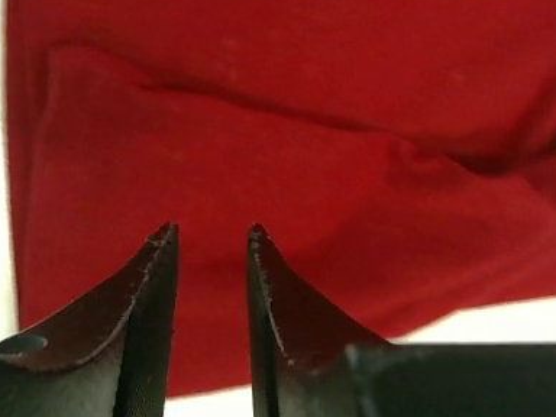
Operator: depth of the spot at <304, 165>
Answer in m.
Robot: ~0.213m
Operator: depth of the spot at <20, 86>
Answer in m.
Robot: ~0.168m
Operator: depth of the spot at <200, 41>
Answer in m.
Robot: ~0.180m
